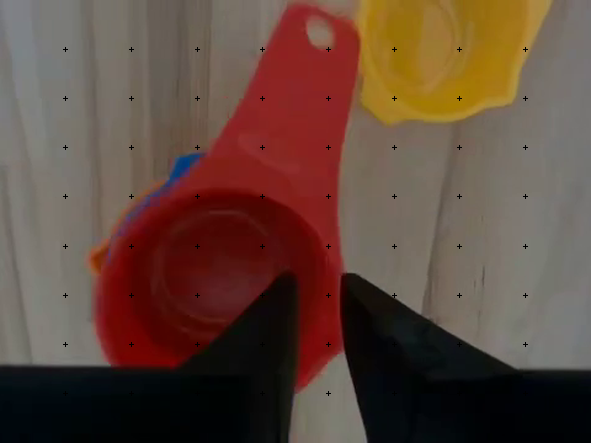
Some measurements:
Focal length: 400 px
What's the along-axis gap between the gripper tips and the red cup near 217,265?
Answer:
0.03 m
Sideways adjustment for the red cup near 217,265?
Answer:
left by 0.04 m
